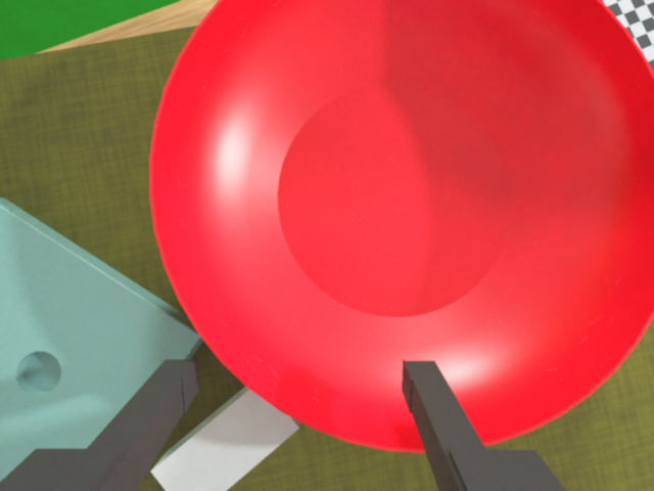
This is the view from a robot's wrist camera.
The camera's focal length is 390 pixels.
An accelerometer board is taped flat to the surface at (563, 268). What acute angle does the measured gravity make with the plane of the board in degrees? approx. 50°
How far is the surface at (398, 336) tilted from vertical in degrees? approx. 62°
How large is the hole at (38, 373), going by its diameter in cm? approx. 1.9 cm
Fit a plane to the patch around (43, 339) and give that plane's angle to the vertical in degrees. approx. 90°
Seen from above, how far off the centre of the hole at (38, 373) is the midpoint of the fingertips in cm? approx. 11.6 cm
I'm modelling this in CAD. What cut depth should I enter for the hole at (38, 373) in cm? approx. 0.6 cm
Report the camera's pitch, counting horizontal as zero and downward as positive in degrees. approx. 84°
